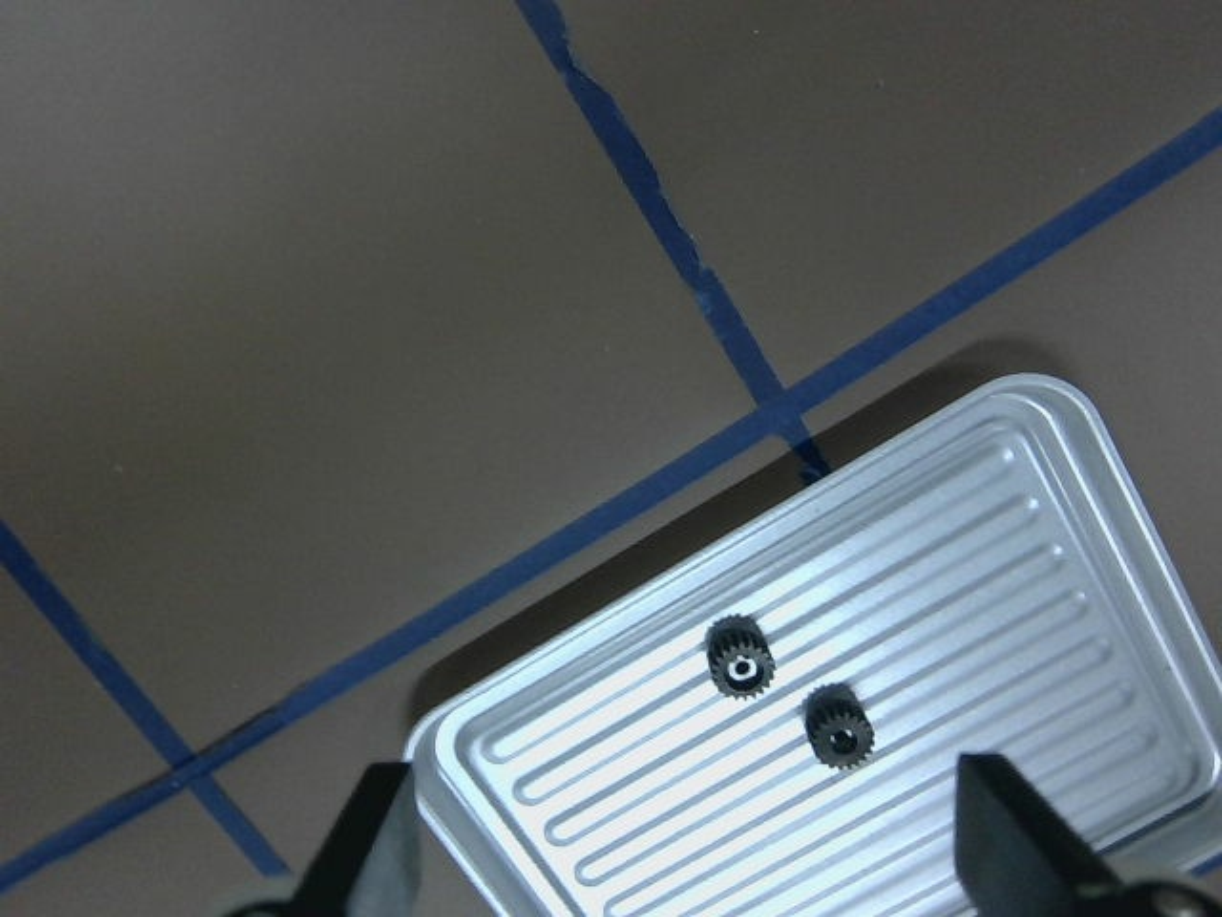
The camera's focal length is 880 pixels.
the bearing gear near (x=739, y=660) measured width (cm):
2.0
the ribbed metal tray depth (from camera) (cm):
29.6
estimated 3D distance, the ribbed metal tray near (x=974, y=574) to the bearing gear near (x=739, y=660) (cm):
8.4
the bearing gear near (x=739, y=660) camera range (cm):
29.2
